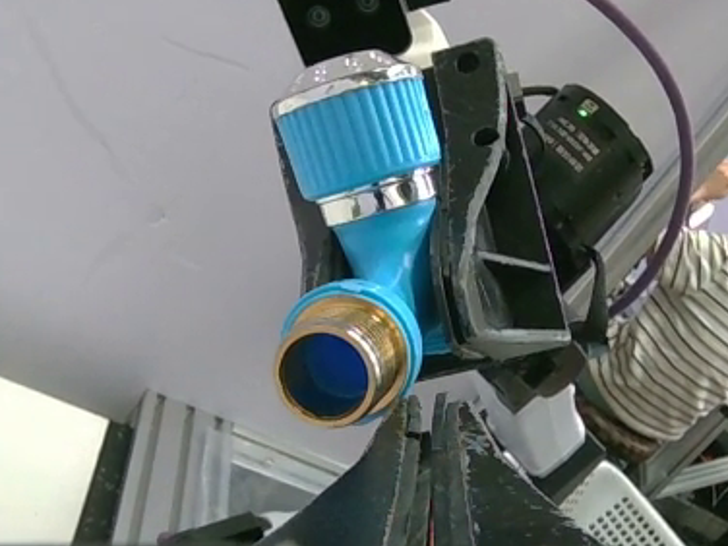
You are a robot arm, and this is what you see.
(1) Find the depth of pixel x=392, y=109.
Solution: 194 millimeters.
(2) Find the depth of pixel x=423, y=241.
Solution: 199 millimeters.
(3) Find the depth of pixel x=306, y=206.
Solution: 226 millimeters.
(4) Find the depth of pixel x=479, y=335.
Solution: 180 millimeters.
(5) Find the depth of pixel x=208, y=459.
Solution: 688 millimeters.
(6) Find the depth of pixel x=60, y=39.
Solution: 563 millimeters.
